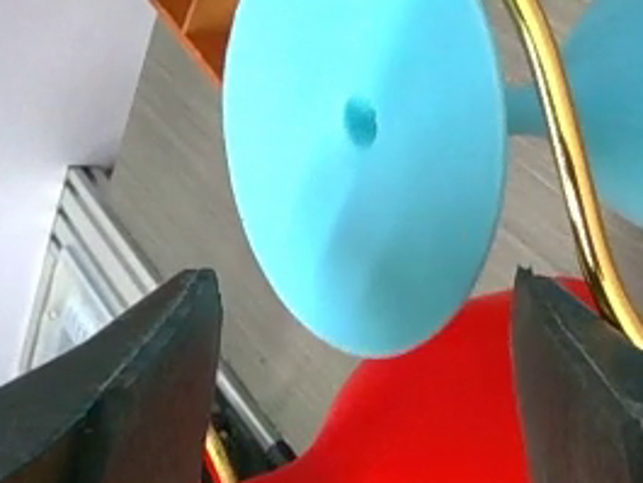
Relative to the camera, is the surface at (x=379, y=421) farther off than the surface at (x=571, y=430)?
yes

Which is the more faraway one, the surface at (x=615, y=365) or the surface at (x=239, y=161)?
Looks like the surface at (x=239, y=161).

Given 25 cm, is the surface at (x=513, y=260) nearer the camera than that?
no

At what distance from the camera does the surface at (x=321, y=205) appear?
Somewhere near 16.4 cm.

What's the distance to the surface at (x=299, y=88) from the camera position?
16.5 cm from the camera.

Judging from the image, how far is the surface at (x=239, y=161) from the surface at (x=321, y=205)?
It comes to 2.4 cm.

